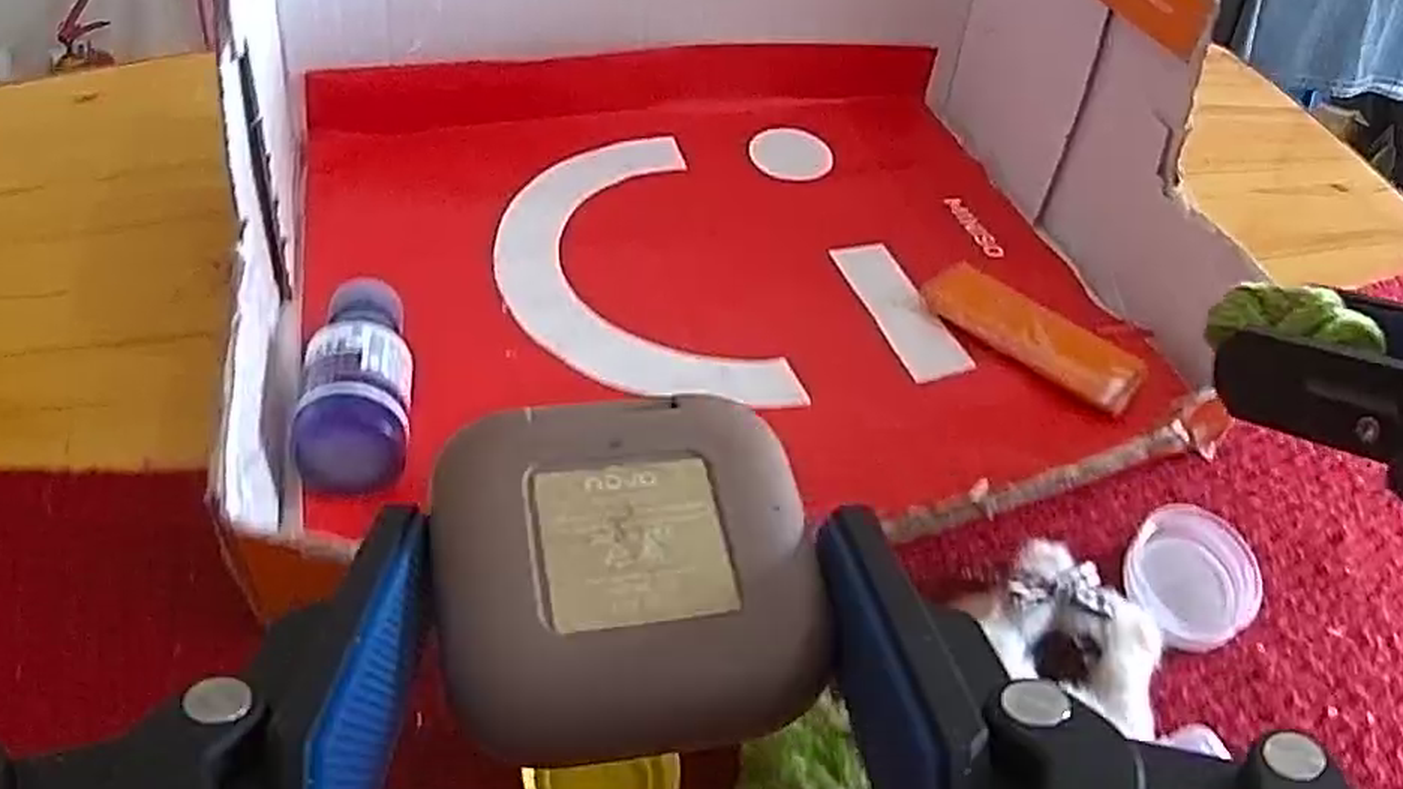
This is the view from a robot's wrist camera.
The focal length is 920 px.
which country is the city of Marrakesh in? Morocco
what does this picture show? A gripper holds a grey-brown rounded square case in front of an open cardboard box with a red bottom, with a few other items in and around the box.
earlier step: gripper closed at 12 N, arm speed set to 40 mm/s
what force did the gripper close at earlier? 12 N
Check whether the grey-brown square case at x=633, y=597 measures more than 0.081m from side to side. Nope
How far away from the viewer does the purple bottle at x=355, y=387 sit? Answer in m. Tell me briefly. Around 0.207m.
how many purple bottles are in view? Just one
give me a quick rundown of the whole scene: An open cardboard box with a red and white bottom sits on a wooden table partly covered by red fabric. A purple bottle and an orange bar are inside it, and a gripper with blue pads is holding a grey-brown case at the front. A clear round lid and a fluffy white and dark item lie on the red fabric outside the box.
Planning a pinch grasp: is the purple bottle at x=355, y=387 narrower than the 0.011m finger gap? Nope
